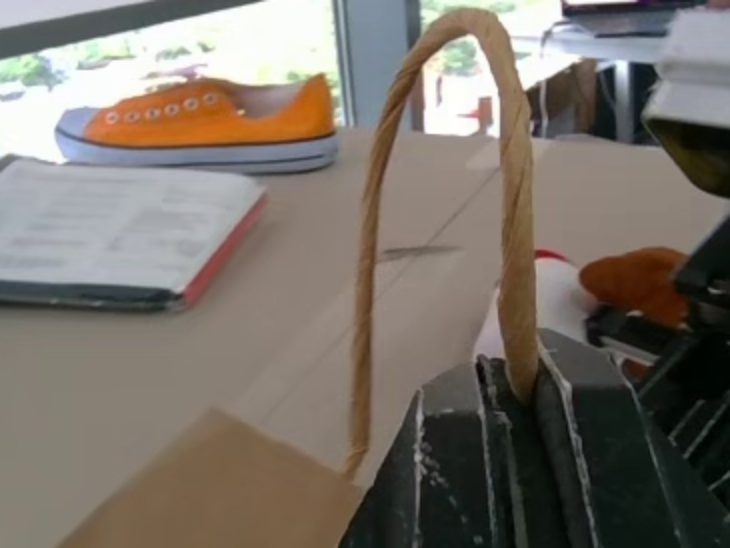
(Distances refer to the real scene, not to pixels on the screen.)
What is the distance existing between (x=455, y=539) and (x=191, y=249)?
476mm

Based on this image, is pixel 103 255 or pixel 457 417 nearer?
pixel 457 417

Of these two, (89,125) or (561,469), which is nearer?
(561,469)

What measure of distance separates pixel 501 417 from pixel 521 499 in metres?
0.01

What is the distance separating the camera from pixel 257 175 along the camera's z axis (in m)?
0.71

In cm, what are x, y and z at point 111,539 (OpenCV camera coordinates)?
(-9.8, 10.3, 30.9)

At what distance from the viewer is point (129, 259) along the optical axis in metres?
0.51

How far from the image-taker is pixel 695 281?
0.663 ft

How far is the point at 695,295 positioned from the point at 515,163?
0.464ft

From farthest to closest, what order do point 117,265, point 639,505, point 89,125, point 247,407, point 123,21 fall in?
1. point 123,21
2. point 89,125
3. point 117,265
4. point 247,407
5. point 639,505

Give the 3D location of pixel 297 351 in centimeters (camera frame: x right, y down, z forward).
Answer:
(-3.6, 4.2, 43.3)

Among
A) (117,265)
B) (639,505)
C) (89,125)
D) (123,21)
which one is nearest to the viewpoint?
(639,505)

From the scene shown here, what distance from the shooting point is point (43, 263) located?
1.713ft

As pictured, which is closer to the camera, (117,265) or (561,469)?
(561,469)

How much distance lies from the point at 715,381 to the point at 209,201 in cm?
43.2

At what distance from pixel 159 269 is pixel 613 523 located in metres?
0.47

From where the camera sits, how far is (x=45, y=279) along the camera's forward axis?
50.7cm

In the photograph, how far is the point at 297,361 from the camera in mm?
423

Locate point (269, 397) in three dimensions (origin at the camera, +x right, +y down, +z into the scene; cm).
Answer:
(-4.7, 6.0, 39.2)

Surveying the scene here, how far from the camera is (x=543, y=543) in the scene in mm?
61

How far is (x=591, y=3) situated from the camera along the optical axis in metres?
1.46

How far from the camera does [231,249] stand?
544mm

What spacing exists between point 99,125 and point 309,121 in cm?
19.0
